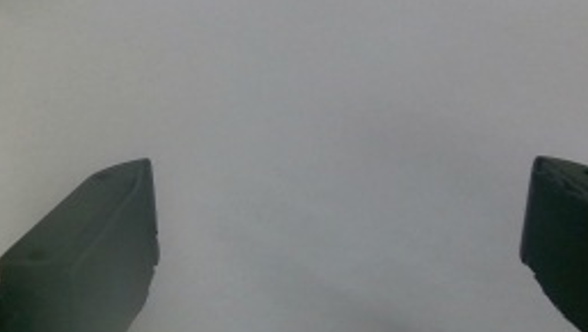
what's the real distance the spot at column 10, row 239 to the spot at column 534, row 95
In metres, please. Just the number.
0.200
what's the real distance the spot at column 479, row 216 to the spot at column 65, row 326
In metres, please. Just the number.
0.131
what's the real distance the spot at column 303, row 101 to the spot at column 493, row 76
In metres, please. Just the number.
0.078
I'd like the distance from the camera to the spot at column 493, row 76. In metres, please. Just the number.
0.201
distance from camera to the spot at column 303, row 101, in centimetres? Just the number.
20.1
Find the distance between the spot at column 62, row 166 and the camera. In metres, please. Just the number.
0.191
